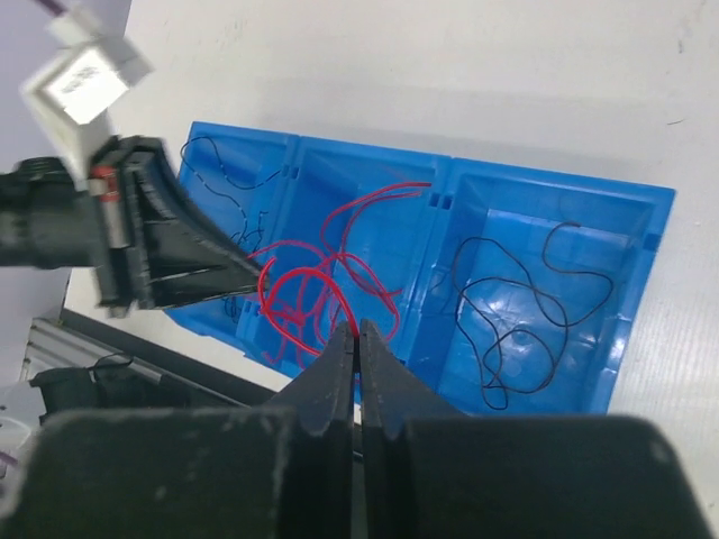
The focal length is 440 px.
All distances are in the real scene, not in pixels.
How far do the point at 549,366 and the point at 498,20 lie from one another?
355 millimetres

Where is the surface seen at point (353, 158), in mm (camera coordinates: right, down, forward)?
(-7, -106, 397)

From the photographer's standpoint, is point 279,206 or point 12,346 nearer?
point 279,206

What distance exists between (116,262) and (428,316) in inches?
9.09

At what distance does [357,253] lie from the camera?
49.5 cm

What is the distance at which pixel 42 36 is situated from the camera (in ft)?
2.318

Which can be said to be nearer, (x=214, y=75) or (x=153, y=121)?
(x=214, y=75)

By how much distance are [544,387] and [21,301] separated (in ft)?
2.759

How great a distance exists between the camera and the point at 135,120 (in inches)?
27.82

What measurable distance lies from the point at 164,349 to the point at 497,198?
50.0cm

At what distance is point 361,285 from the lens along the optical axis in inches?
19.18

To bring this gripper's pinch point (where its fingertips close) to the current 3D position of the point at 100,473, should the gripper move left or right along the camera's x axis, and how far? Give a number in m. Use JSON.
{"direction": "left", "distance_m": 0.017}

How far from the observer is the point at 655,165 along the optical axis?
379mm

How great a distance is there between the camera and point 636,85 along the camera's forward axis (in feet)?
1.283

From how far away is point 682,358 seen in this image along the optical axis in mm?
356

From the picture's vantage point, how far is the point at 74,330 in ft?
2.404

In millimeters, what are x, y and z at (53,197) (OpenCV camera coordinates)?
(-175, -45, 247)

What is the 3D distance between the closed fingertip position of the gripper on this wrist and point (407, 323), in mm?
205

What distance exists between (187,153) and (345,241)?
0.656 ft

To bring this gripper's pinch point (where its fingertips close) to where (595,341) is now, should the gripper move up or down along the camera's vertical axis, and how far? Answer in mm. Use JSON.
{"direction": "down", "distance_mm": 40}

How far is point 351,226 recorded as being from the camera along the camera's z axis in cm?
50.2

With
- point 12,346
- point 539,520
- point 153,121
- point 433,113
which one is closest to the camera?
point 539,520

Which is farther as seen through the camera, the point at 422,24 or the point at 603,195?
the point at 422,24

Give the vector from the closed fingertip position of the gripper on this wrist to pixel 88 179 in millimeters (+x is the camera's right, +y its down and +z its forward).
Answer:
(-144, -69, 82)

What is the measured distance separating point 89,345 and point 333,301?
457mm

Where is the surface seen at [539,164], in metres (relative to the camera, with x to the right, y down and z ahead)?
(0.173, -0.107, 0.422)

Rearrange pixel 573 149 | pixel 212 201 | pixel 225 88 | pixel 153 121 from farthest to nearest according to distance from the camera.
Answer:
pixel 153 121
pixel 225 88
pixel 212 201
pixel 573 149
